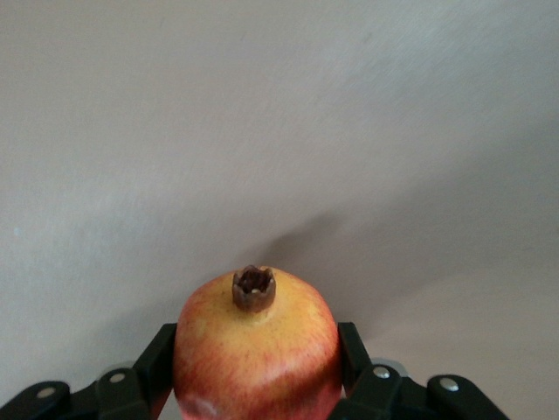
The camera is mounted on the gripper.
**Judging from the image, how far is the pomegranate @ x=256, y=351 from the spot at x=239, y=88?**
0.130 m

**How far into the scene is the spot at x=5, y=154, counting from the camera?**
0.187 m

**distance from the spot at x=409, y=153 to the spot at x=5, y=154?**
0.223 m

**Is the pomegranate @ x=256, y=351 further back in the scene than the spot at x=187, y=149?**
no

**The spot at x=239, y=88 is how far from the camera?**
0.179 m

